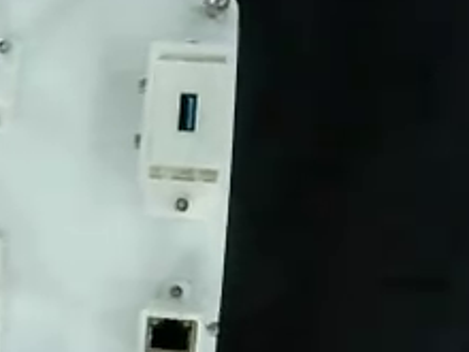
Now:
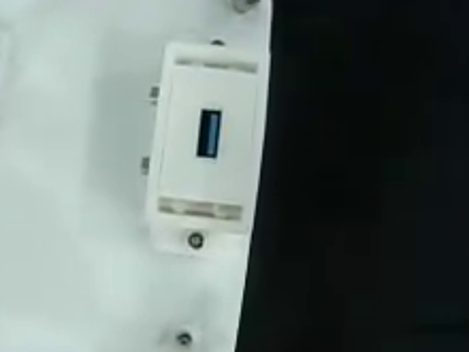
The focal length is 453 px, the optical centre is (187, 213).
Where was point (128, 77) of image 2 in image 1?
[123, 74]
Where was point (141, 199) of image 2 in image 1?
[135, 170]
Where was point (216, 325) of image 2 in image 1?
[203, 279]
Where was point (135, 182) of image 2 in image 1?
[129, 156]
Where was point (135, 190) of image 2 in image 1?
[129, 164]
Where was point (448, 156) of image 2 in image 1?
[400, 128]
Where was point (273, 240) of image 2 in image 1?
[249, 205]
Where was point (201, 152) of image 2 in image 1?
[181, 127]
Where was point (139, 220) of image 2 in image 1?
[134, 189]
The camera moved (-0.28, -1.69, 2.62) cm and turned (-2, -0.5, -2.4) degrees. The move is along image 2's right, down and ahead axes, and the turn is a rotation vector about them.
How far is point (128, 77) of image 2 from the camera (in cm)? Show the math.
Match in image 1: (123, 74)
Lens distortion: too large to triangulate
Estimated depth ≈ 13.8 cm
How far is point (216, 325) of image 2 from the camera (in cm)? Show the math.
Match in image 1: (203, 279)
Lens distortion: small
With the camera's turn undone = (203, 279) rotated by (2, 0.5, 2.4) degrees = (204, 264)
Shift in y = 264 - 325 = -61 px
Pixels from centre = 264 - 213 = 51 px
Depth = (focal length × move down - pixels from centre × move ahead) / shift = (453 × (-1.69) - 51 × 2.62) / (-61) = (-765.57 - 133.62) / (-61) = -899.19 / (-61) = 14.7 cm
